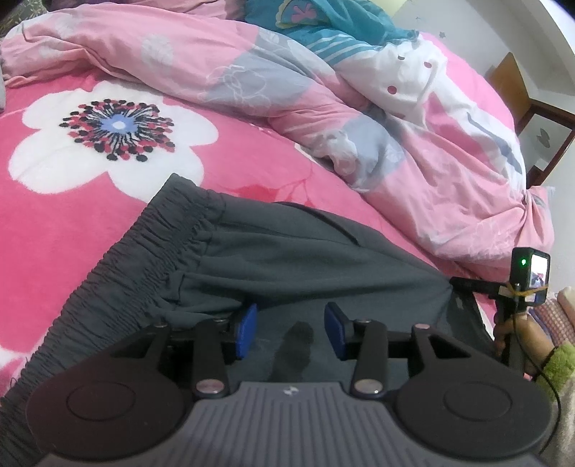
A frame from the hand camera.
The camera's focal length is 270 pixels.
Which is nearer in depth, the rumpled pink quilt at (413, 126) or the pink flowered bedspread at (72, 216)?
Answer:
pink flowered bedspread
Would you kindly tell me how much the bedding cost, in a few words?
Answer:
Sorry, the photo can't show that.
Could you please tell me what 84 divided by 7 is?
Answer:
84 divided by 7 is 12.
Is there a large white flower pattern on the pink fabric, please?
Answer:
Yes, there is a large white flower pattern on the pink fabric.
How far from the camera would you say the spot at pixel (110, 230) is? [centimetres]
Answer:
13.8
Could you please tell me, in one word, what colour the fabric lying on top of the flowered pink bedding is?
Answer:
Grey
